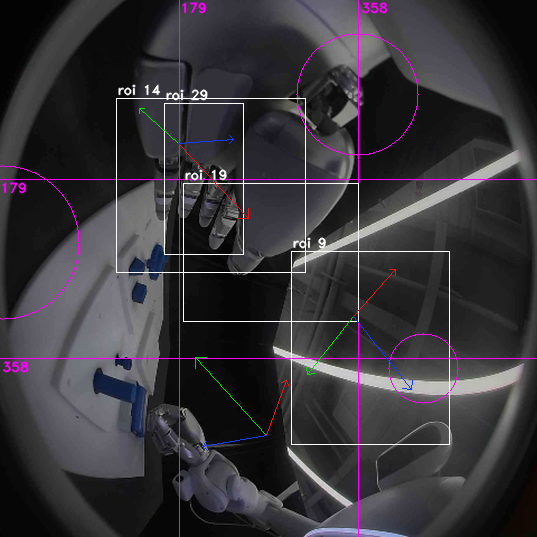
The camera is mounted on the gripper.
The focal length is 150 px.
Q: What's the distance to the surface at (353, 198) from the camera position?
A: The depth is 2.9 feet.
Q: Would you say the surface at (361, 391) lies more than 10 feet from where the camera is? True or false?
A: false
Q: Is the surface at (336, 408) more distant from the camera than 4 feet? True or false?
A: true
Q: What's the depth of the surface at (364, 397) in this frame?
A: 5.2 feet or so.
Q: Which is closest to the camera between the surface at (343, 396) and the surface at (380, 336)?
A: The surface at (380, 336), by the look of it.
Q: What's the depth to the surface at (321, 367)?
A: 5.3 feet.
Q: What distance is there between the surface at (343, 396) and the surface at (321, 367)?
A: My estimate is 2.9 feet.
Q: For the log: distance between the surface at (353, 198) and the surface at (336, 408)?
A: It's about 8.1 feet.
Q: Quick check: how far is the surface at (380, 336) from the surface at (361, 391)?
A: My estimate is 2.3 feet.
